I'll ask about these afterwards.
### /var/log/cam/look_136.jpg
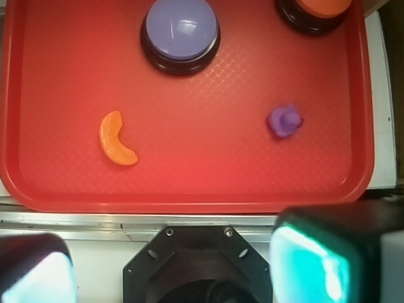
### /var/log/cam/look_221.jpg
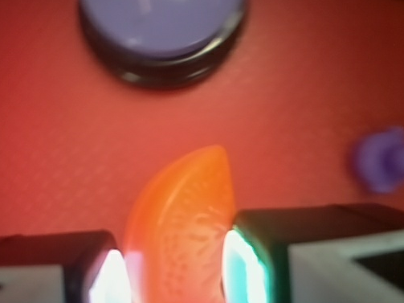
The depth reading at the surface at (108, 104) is 14.4 cm.
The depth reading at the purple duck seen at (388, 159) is 14.4 cm.
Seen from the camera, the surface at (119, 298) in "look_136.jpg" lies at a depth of 27.5 cm.
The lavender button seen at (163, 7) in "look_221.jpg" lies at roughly 12.2 cm from the camera.
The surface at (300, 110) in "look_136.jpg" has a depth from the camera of 31.4 cm.
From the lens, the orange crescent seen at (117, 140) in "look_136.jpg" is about 27.8 cm away.
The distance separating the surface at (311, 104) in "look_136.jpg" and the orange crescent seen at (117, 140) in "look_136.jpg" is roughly 22.4 cm.
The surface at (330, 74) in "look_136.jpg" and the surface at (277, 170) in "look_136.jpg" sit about 13.2 cm from each other.
